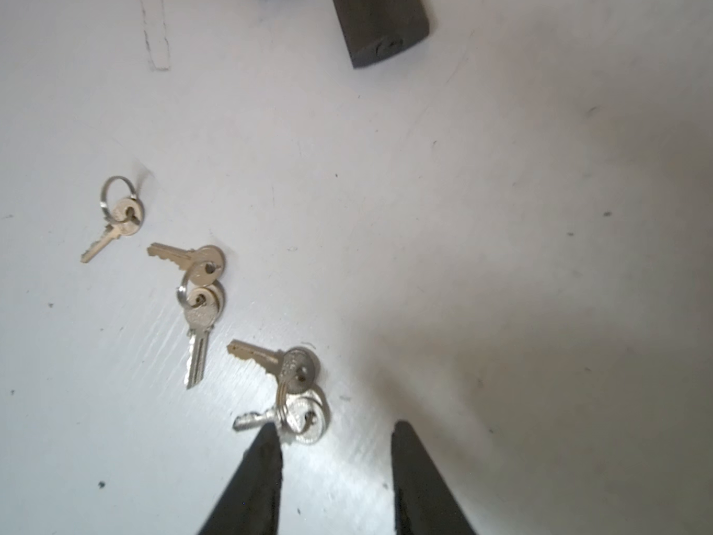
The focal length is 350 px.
Query: Would a line sliding down from the top of the photo reach the dark padlock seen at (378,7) before the silver key seen at (204,309)?
Result: yes
Query: If the dark padlock were moved halfway toward the silver key seen at (204,309), would it then be left of the silver key seen at (204,309) in the camera's view?
Result: no
Query: If a text caption were centered exactly between the dark padlock and the silver key seen at (204,309), on which side of the caption would the silver key seen at (204,309) be: left or right?
Result: left
Query: Sorting by position in the frame with the highest in the image listed first, which of the dark padlock or the silver key seen at (204,309) comes first?
Result: the dark padlock
